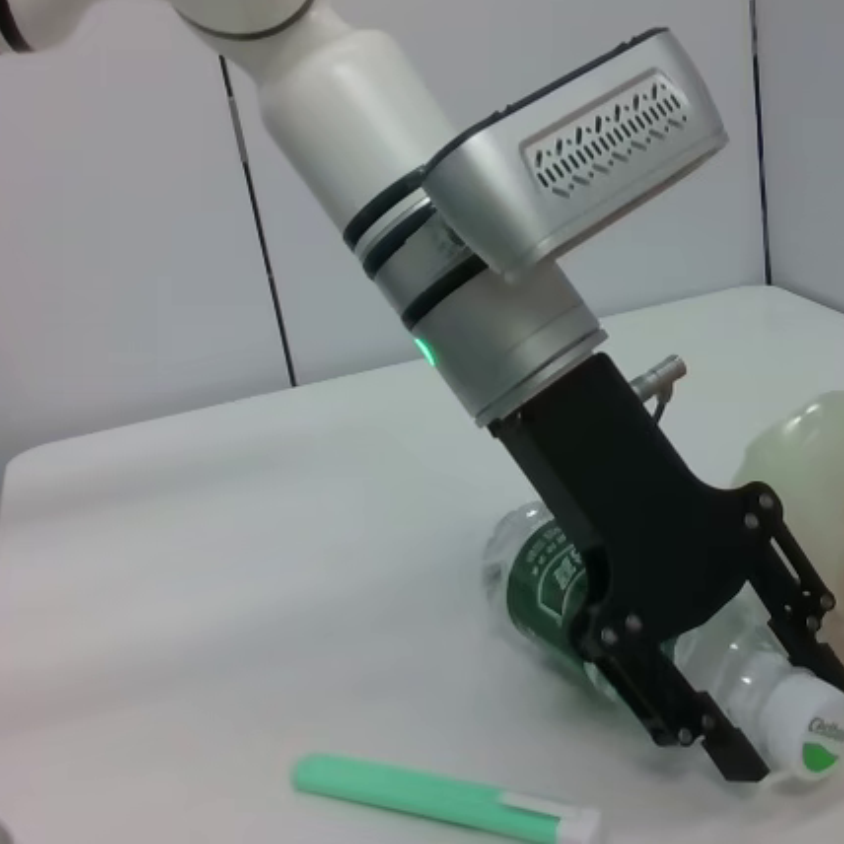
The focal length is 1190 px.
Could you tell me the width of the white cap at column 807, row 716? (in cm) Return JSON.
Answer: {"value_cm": 2.9}
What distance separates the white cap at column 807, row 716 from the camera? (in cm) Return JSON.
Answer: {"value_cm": 39.3}
